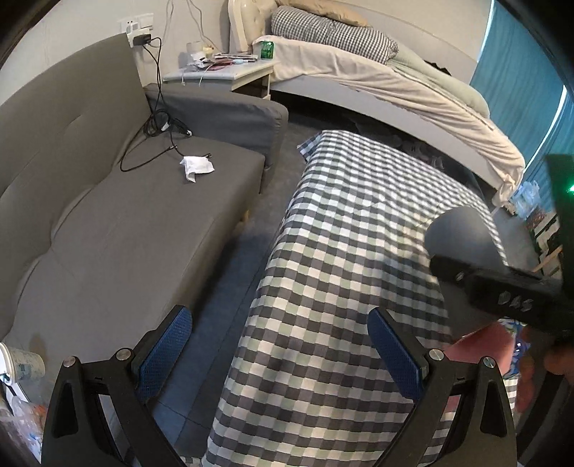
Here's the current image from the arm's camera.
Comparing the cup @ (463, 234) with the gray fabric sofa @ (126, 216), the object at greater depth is the gray fabric sofa.
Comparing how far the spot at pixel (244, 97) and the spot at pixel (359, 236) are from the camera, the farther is the spot at pixel (244, 97).
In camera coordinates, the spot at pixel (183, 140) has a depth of 630 mm.
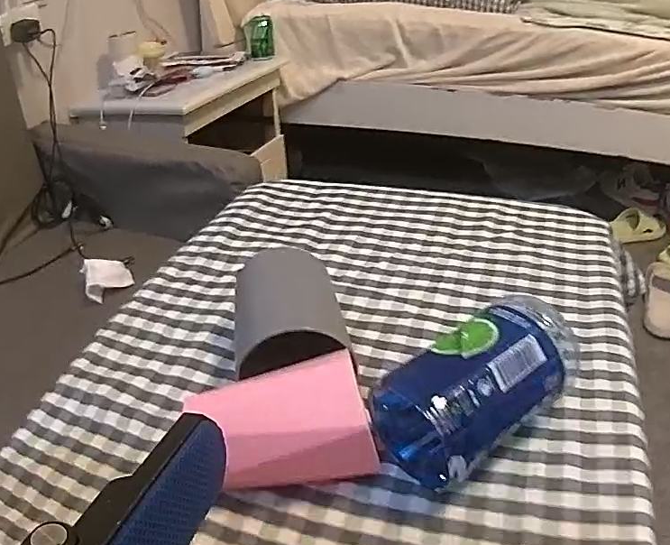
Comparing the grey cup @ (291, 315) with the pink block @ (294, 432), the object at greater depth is the grey cup.
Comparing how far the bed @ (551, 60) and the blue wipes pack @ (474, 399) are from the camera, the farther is the bed.
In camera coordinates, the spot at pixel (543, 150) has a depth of 1851 mm.
